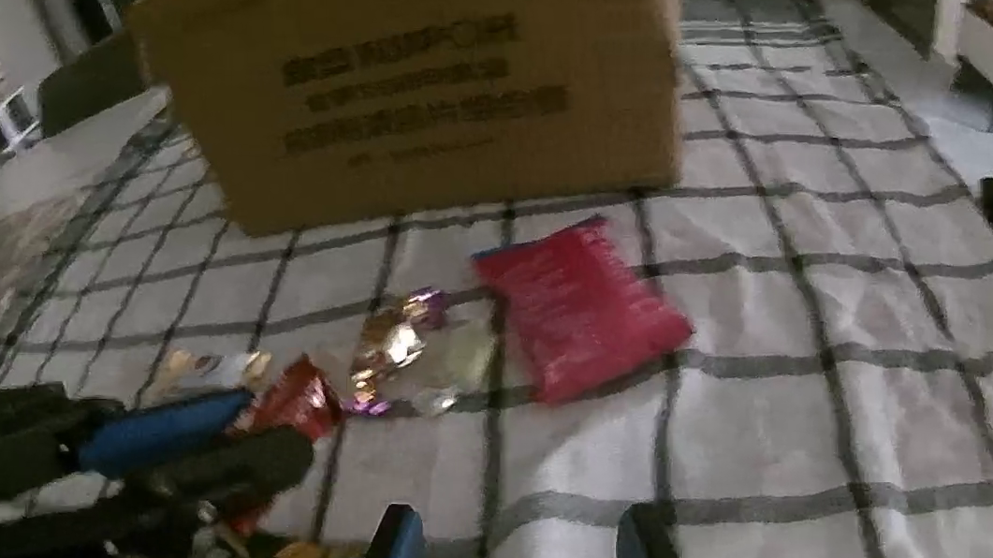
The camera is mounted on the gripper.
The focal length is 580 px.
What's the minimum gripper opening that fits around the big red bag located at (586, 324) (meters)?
About 0.047 meters.
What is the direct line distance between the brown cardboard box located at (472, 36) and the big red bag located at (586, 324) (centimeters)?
Close to 12.0 centimeters.
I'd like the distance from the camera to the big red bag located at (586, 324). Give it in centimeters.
It's about 18.9 centimeters away.
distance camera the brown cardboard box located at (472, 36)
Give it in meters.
I'd say 0.196 meters.
